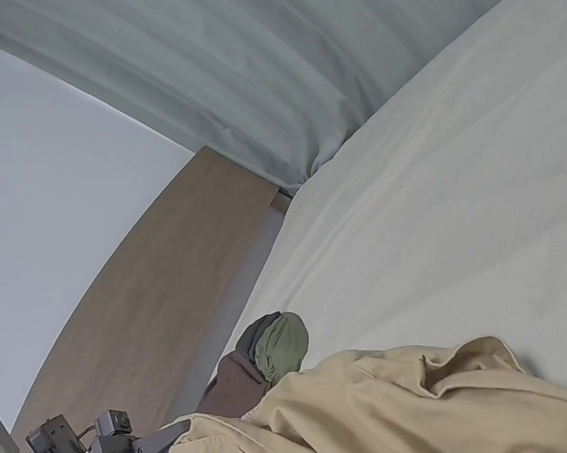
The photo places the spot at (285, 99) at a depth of 1.28 m.
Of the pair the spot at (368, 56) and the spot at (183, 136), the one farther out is the spot at (183, 136).
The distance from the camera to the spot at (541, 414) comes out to 0.10 m.
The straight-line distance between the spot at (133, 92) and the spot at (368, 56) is 0.97 m.
